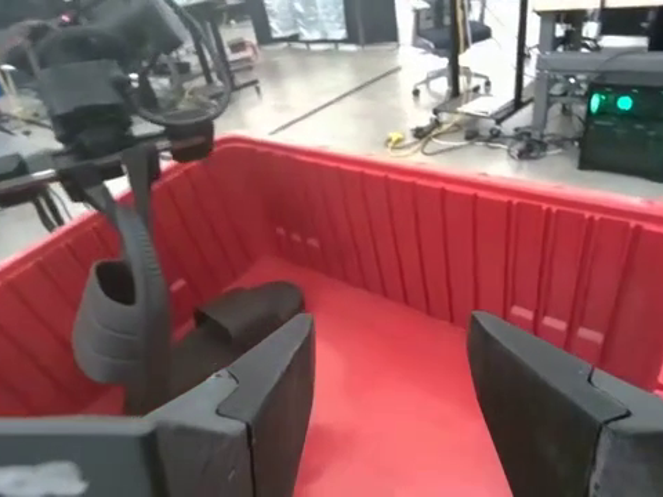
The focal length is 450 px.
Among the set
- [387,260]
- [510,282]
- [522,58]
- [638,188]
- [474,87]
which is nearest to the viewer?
[510,282]

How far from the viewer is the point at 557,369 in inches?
2.86

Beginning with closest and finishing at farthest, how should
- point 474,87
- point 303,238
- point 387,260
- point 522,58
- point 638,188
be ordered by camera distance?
point 387,260 < point 303,238 < point 638,188 < point 522,58 < point 474,87

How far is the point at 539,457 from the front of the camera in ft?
0.239

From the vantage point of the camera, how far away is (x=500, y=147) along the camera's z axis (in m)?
2.927

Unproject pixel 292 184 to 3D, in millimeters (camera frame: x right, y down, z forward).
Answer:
(-48, -79, 559)

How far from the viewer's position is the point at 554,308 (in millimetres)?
420

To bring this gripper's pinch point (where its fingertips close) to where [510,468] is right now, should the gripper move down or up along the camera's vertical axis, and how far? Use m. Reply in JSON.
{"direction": "down", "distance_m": 0.023}

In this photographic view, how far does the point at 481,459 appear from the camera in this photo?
15.86 inches

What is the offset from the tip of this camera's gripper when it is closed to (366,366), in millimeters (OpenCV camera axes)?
(25, 117, 405)

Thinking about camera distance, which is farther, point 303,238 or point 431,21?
point 431,21

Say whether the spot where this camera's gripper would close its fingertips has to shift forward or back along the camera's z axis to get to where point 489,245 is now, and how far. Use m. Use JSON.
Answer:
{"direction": "forward", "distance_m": 0.313}

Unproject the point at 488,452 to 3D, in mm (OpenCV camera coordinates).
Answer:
(145, 189, 406)

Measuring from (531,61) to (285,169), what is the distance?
137.69 inches

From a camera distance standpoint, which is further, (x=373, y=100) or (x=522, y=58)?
(x=373, y=100)

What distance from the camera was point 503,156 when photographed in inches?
110.47

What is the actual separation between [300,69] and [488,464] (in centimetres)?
555.4

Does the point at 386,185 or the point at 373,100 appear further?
the point at 373,100

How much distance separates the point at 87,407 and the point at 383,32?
5.823 meters

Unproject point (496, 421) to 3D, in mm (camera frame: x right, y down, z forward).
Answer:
(33, 35, 89)

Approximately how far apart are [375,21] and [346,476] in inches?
233.72

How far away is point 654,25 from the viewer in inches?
89.18

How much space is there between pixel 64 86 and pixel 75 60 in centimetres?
4.6

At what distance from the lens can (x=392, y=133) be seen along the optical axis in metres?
3.395

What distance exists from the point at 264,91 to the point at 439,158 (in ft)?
8.852

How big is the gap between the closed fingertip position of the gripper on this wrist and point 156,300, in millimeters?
290

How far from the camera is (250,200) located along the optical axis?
63.4 cm
